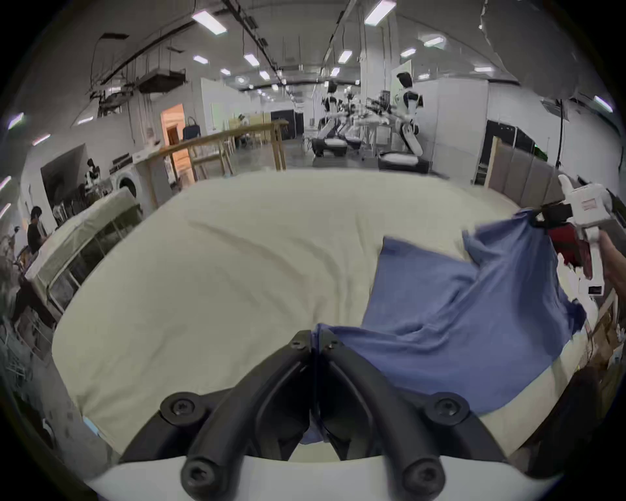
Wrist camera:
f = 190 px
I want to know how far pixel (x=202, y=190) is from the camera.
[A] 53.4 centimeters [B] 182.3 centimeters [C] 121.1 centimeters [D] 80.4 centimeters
D
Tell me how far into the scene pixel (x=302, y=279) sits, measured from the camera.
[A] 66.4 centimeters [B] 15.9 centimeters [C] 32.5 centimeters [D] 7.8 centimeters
C
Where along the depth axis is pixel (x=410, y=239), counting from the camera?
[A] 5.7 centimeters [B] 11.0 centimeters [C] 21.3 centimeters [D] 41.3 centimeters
D
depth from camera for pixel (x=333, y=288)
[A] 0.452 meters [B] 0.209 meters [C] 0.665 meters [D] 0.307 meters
D
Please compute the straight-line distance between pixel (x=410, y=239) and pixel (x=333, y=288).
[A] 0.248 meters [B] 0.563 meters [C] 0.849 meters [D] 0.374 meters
A
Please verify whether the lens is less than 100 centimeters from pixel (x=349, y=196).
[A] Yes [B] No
A
